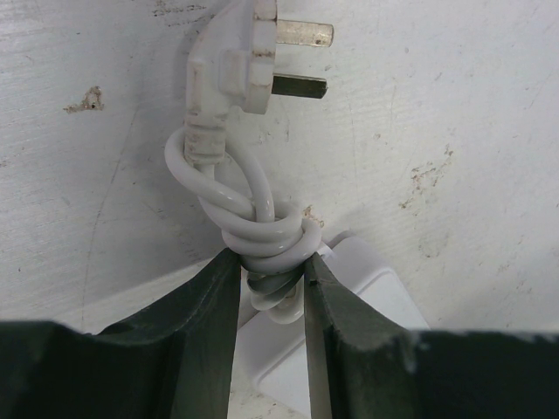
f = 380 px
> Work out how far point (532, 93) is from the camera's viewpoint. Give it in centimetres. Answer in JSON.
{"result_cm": 19.4}
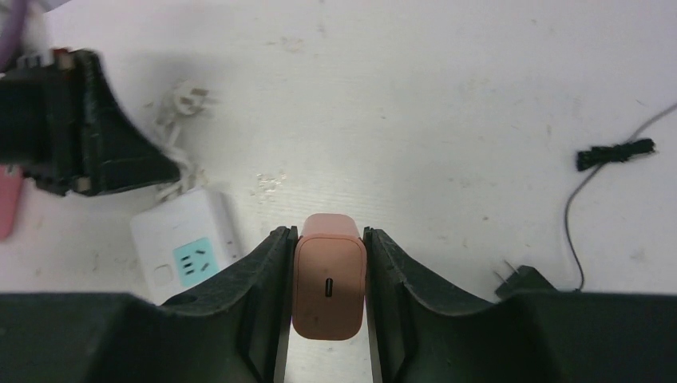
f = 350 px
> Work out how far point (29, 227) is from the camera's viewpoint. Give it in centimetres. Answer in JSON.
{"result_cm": 35.0}
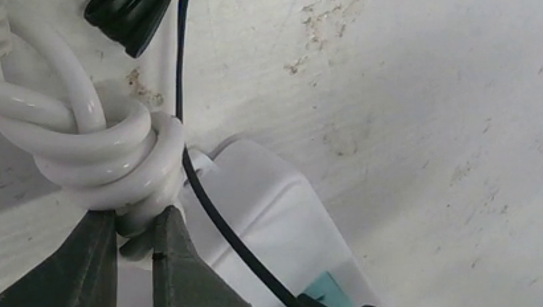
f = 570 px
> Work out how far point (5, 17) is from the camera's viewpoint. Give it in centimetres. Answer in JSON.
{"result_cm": 11.3}
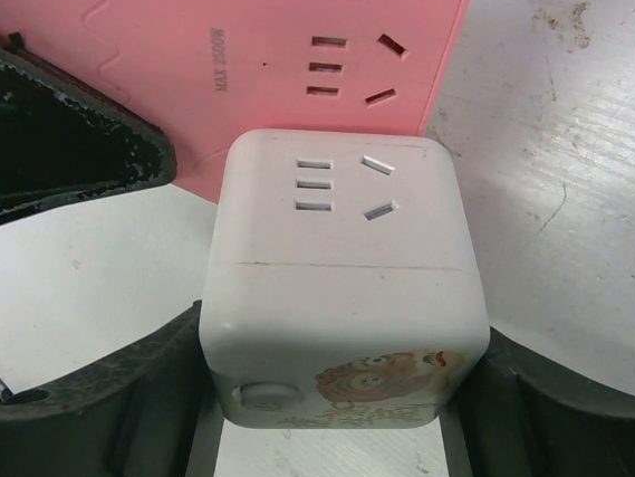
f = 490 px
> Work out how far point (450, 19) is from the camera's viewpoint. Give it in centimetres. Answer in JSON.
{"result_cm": 9.8}
